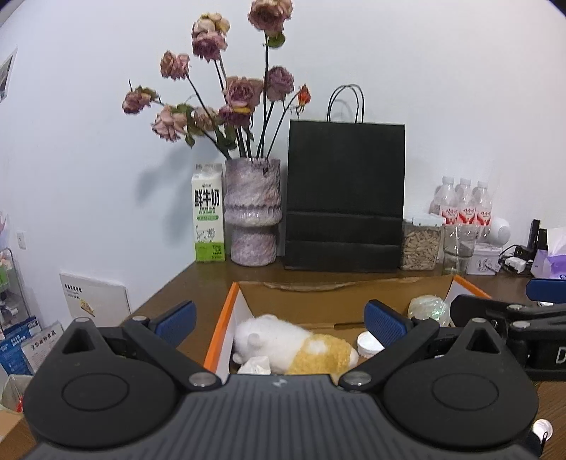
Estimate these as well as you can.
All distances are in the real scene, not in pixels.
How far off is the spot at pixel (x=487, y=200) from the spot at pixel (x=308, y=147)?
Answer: My estimate is 52.6 cm.
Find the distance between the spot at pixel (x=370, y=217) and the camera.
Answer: Maybe 54.3 cm.
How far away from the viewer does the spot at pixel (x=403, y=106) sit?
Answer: 57.3 cm.
